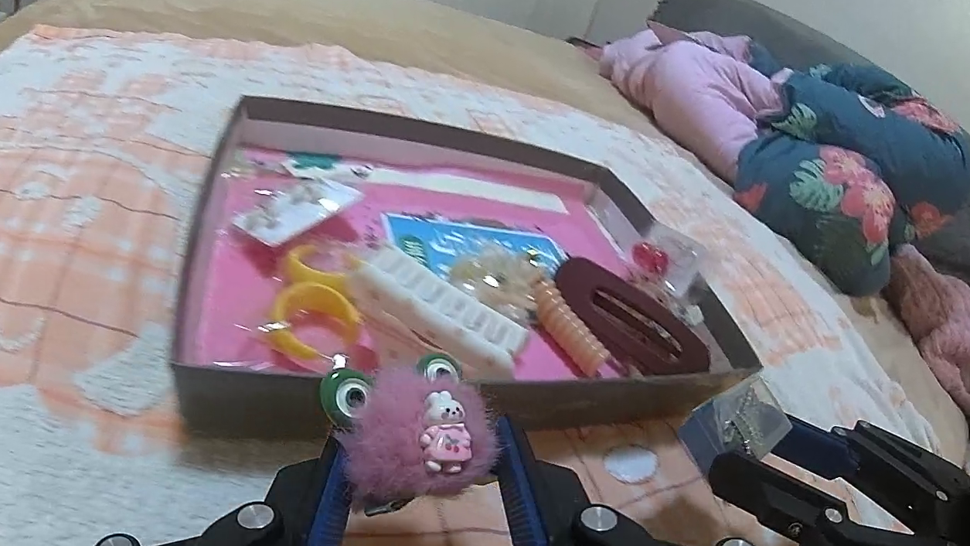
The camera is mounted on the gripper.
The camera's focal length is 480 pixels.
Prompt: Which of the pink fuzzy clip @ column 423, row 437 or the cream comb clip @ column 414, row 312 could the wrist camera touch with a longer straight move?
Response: the cream comb clip

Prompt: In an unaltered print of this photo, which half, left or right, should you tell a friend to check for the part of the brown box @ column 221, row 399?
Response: left

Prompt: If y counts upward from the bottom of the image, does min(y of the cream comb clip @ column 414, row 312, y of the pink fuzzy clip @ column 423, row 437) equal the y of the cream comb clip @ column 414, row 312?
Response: no

